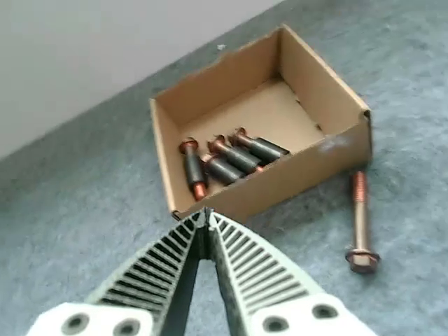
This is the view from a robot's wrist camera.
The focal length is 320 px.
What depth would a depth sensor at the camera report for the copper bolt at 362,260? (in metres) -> 0.192 meters
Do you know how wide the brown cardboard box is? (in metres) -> 0.152 meters
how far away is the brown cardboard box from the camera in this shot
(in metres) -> 0.335 meters
